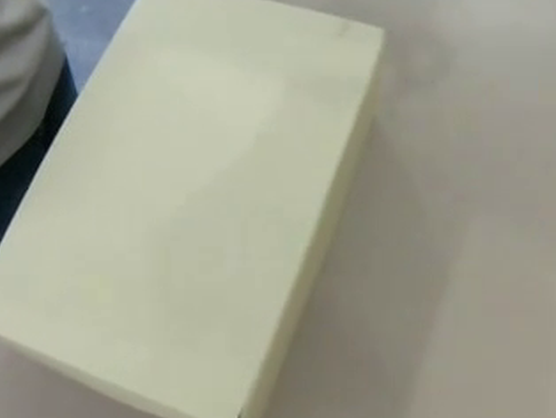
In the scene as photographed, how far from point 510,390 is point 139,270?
32.4cm

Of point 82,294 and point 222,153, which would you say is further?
point 222,153

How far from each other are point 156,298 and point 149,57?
0.203 metres

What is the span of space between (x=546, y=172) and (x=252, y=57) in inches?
11.88

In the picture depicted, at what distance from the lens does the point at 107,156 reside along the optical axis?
47.2 centimetres

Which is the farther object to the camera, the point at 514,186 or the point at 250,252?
the point at 514,186

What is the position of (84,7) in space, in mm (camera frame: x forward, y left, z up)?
(1833, 574, 622)

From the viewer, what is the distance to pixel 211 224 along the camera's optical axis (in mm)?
447

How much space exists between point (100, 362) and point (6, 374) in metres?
0.177

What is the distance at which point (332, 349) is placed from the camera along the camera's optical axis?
52.7 cm

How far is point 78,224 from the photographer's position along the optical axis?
45.0 cm

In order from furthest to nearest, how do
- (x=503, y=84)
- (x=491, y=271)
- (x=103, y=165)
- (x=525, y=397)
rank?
(x=503, y=84) → (x=491, y=271) → (x=525, y=397) → (x=103, y=165)

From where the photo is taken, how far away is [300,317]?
53.3 centimetres

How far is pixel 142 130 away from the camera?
48.0cm

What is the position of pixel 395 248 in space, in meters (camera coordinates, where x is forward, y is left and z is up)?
(0.561, -0.104, -0.034)

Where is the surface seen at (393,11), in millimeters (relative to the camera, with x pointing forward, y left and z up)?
(667, -126, 214)

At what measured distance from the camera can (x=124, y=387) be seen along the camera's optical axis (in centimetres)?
39.8

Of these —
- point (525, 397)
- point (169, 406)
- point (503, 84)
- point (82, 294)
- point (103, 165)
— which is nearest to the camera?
point (169, 406)

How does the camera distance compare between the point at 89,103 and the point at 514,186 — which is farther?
the point at 514,186

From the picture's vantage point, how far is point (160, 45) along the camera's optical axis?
512 millimetres

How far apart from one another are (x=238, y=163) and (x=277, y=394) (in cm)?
19.2

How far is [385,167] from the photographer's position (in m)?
0.593

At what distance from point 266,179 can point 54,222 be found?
6.23 inches
